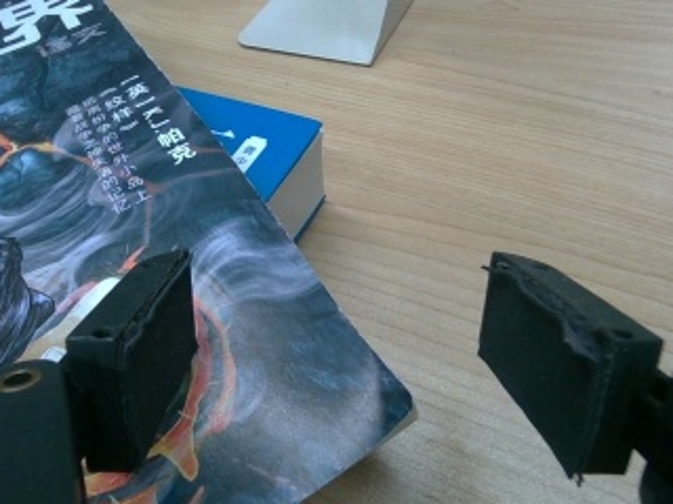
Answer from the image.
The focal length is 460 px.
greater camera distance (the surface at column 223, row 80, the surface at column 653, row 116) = surface at column 223, row 80
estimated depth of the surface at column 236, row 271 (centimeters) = 10.4
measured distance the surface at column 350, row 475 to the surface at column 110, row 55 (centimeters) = 17.7
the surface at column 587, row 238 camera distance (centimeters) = 16.9
